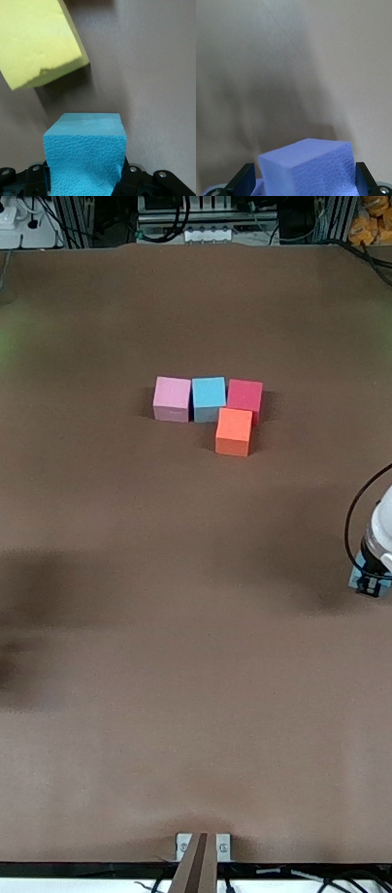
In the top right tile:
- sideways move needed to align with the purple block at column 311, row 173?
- right by 0.7 cm
